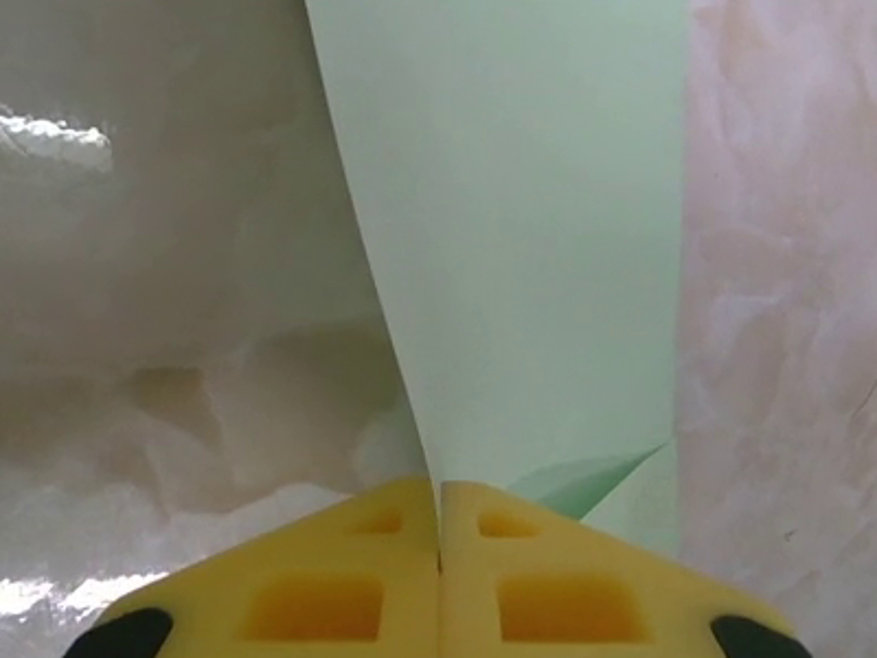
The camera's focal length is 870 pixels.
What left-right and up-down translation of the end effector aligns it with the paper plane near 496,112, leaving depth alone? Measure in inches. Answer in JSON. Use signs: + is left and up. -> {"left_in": 0, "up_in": 1}
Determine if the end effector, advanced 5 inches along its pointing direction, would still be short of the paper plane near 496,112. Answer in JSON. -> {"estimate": false}
